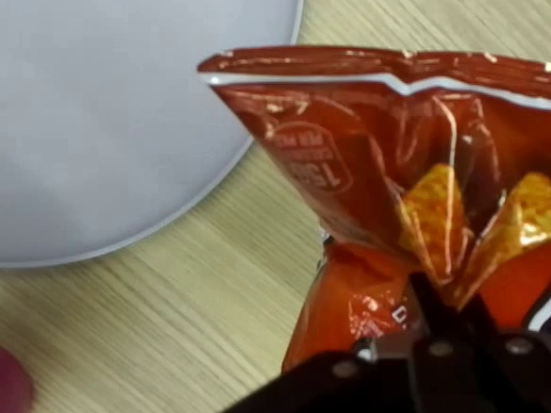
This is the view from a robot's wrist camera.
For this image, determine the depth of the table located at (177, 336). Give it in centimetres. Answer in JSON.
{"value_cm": 33.9}
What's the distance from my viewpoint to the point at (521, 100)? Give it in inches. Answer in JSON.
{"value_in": 5.5}
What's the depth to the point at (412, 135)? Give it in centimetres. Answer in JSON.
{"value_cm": 14.7}
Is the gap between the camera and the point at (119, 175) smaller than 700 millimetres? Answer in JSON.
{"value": true}
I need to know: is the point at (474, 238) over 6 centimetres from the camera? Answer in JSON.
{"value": true}
